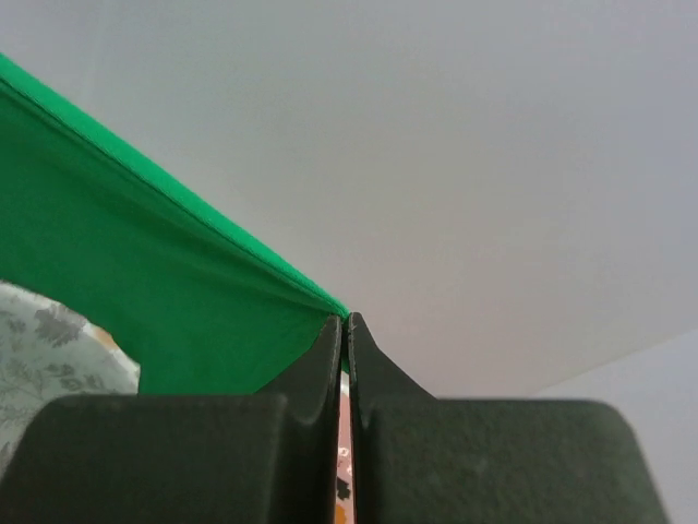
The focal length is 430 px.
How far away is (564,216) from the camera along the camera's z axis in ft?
1.648

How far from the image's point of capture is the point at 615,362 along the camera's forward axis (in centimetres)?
56.9

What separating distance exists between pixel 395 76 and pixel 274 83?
155 mm

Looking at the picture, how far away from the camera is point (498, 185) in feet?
1.670

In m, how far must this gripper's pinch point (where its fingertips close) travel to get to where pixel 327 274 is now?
0.523

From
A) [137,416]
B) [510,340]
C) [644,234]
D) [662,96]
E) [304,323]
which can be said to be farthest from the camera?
[510,340]

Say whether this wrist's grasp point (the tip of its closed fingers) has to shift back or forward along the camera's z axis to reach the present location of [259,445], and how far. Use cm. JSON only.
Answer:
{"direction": "back", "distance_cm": 11.6}

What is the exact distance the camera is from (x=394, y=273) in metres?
0.628

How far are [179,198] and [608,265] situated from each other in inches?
21.00

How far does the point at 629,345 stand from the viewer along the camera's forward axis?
1.847 ft

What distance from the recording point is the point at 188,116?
1.969ft

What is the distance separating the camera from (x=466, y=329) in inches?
25.20

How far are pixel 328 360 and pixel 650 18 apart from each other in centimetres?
47.1

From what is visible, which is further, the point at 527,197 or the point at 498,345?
the point at 498,345

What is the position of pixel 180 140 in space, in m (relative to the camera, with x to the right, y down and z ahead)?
(-0.248, -0.185, 0.625)

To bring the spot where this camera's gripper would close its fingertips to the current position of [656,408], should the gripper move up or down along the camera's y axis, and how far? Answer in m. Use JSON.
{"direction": "down", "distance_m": 0.143}

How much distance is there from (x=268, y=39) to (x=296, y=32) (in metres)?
0.037

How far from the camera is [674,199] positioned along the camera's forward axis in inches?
17.83

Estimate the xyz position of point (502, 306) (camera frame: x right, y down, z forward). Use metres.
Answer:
(0.213, 0.055, 0.597)

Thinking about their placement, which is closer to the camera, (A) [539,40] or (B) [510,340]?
(A) [539,40]

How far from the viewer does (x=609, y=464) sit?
0.031 metres

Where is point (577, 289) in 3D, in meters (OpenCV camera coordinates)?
(0.292, 0.029, 0.545)

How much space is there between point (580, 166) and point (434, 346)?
340 mm

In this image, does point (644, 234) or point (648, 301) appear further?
point (648, 301)

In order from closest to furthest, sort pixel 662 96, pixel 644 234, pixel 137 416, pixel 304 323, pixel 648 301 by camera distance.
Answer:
pixel 137 416 < pixel 304 323 < pixel 662 96 < pixel 644 234 < pixel 648 301

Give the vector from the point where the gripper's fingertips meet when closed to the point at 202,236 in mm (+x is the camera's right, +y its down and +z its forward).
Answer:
(-44, -29, -17)

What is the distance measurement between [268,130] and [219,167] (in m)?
0.108
